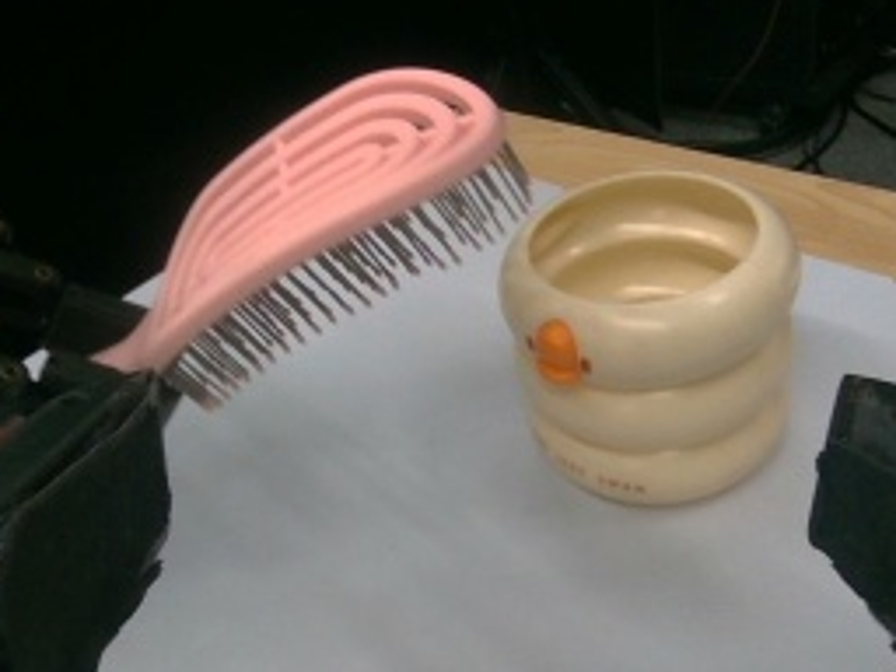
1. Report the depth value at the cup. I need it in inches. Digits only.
11.9
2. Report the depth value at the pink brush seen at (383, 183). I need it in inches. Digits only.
6.8
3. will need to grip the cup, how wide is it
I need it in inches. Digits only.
3.7
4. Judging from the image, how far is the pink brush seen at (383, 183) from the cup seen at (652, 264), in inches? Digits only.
6.5
